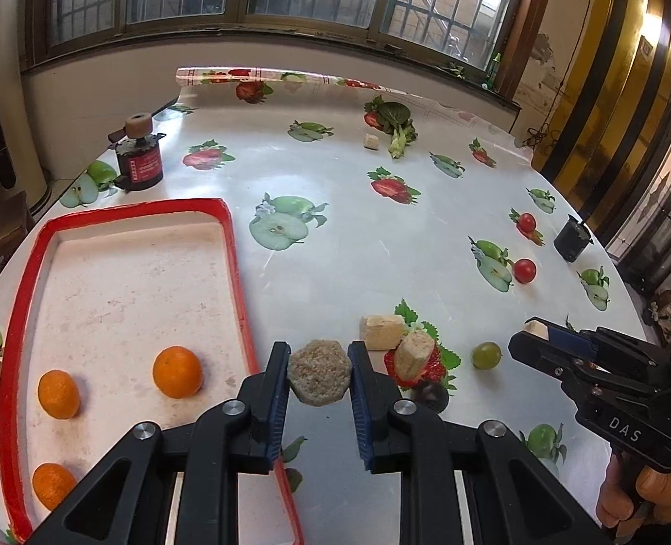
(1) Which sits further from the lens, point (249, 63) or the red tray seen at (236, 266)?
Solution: Point (249, 63)
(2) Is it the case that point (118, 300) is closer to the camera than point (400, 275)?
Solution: Yes
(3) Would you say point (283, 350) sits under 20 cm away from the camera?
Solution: Yes
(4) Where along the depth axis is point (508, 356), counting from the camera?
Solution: 26.2 cm
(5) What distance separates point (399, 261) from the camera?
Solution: 31.4 cm
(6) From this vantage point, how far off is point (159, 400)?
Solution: 16.6 cm
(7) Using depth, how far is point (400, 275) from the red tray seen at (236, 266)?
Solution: 16.1 cm
